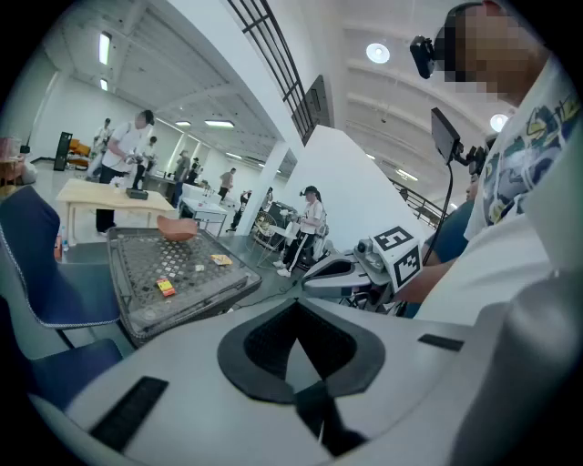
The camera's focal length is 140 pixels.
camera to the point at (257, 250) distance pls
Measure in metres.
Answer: 2.662 metres, roughly.
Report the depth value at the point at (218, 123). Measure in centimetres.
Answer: That's 261.4 centimetres.
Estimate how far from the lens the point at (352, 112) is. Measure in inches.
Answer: That's 160.0 inches.
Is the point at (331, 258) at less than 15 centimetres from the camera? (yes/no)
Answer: no
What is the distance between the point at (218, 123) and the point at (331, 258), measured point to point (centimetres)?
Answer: Looks like 406.9 centimetres.
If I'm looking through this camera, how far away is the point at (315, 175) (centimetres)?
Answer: About 327.0 centimetres.
